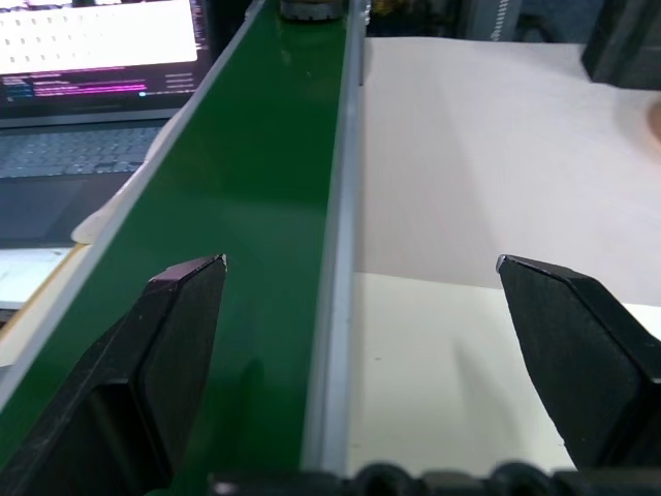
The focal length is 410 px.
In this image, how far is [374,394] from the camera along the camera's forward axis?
0.15 meters

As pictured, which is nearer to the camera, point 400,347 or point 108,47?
point 400,347

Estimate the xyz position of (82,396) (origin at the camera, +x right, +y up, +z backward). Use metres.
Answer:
(-0.035, -0.021, -0.057)

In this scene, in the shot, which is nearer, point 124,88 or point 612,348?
point 612,348

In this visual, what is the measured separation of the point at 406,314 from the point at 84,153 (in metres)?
0.43

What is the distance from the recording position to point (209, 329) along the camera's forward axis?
0.09 m

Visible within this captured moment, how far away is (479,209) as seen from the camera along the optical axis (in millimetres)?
240

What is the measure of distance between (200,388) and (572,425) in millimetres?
73

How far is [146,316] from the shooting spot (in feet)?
0.23

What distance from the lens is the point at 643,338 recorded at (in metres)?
0.07

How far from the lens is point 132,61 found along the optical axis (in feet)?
1.43

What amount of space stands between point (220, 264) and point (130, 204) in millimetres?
88

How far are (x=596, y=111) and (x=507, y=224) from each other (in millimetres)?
186

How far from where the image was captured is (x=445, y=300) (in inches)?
7.00

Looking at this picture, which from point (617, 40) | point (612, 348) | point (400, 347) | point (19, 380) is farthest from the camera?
point (617, 40)

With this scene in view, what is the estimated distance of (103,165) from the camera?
42.4cm

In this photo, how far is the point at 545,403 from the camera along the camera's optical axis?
84mm

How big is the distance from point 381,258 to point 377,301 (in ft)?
0.12

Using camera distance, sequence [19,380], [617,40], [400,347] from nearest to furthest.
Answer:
[19,380] → [400,347] → [617,40]

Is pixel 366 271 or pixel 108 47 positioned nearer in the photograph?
pixel 366 271

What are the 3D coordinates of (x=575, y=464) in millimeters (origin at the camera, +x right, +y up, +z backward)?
(44, -39, -73)

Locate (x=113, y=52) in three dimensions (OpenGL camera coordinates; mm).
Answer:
(-236, 215, -432)
